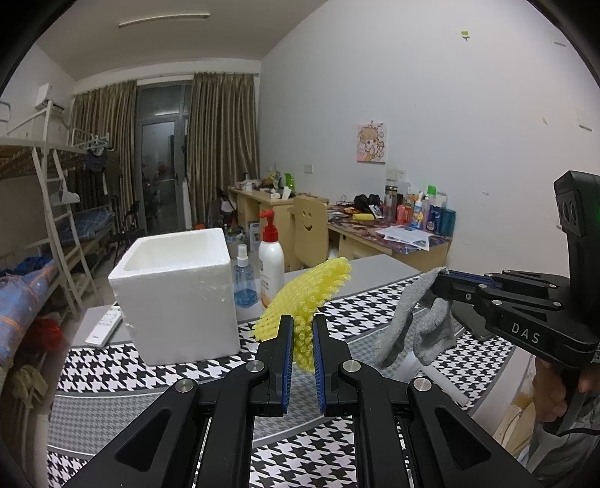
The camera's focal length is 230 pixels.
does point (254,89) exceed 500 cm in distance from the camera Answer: No.
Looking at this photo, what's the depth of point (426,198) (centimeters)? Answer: About 116.5 cm.
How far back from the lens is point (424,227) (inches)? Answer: About 45.8 in.
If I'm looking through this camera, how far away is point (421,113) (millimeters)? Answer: About 1068 mm.
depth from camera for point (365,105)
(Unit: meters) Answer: About 1.438 m.
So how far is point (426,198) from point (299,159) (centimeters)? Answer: About 169.5 cm.
